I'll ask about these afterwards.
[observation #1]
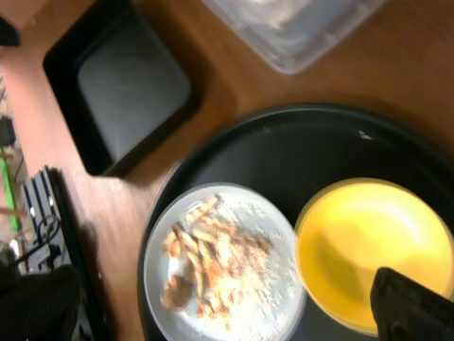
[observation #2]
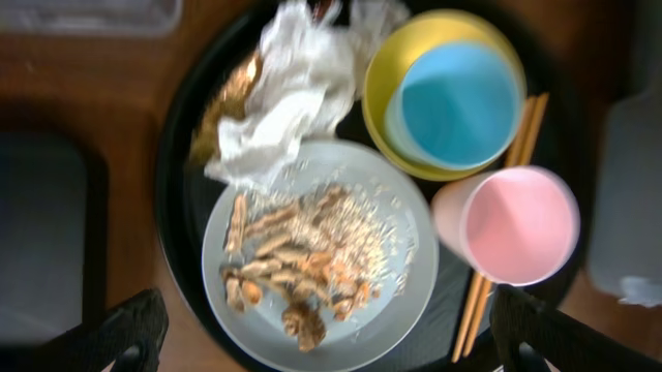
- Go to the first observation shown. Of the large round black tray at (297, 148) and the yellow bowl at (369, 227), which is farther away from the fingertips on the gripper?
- The large round black tray
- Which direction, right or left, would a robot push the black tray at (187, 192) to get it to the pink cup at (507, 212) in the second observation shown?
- Right
